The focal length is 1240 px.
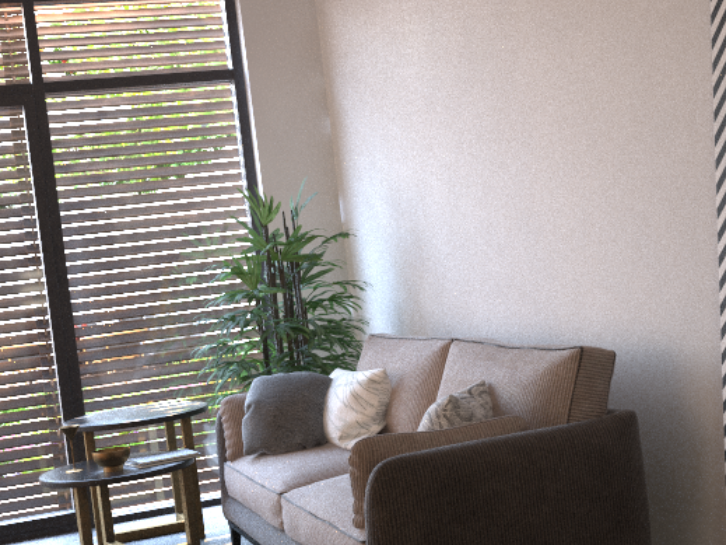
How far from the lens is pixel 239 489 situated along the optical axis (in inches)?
205

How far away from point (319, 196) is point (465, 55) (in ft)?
6.58

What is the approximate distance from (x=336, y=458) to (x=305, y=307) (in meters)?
1.47

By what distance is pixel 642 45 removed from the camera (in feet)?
12.9

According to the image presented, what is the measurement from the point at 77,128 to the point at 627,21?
3.69 meters

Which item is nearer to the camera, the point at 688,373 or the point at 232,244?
the point at 688,373

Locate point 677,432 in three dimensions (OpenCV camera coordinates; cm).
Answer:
(101, 51, 399)

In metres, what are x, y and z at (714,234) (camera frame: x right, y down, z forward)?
(1.04, -0.11, 3.68)

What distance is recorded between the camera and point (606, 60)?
4.14m

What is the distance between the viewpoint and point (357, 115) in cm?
659

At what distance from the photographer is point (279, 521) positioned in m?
4.67

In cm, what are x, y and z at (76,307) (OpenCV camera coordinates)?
(-157, 19, 676)

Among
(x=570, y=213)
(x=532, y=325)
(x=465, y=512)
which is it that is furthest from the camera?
(x=532, y=325)

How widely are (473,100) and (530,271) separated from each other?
2.63 feet

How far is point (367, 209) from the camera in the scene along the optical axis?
662cm

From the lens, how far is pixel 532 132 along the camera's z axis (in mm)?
4704

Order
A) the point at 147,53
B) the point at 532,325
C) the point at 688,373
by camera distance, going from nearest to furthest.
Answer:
1. the point at 688,373
2. the point at 532,325
3. the point at 147,53

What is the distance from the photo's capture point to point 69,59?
6780mm

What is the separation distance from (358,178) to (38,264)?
5.90 feet

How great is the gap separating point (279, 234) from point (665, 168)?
9.82 feet

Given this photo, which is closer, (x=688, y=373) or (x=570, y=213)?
(x=688, y=373)

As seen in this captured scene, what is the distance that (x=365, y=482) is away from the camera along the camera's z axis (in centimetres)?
372

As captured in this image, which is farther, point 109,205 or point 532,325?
point 109,205
